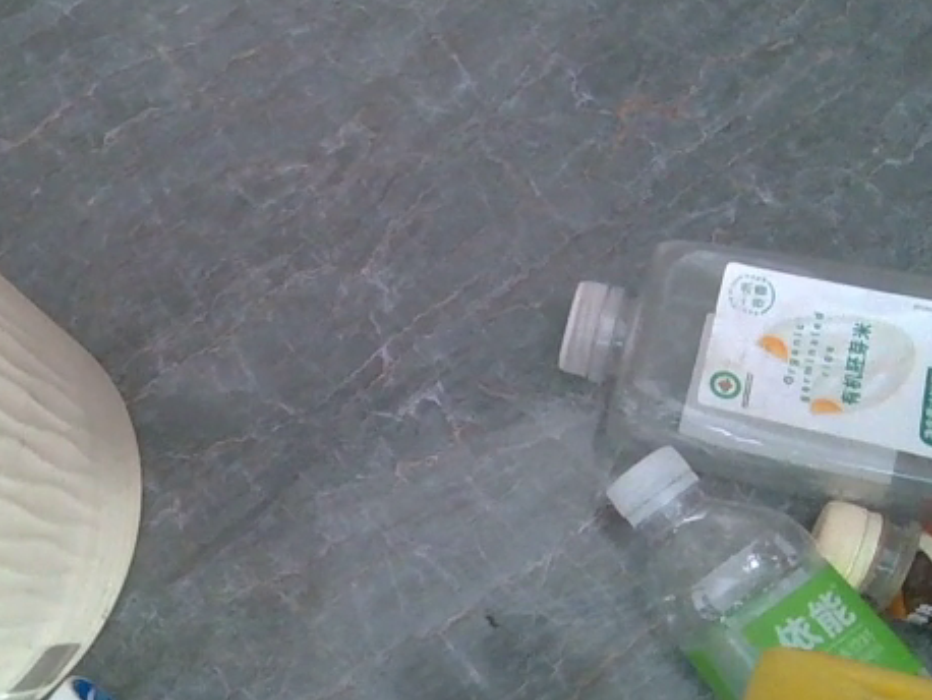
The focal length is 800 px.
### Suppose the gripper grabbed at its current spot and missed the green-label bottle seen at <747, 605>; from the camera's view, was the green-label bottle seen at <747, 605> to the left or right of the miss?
right

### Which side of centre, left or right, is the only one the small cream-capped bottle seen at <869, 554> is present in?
right

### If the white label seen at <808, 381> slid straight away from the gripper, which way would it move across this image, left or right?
right

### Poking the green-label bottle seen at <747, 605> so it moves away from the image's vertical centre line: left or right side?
left

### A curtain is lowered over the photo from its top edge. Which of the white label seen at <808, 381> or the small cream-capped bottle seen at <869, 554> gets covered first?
the white label

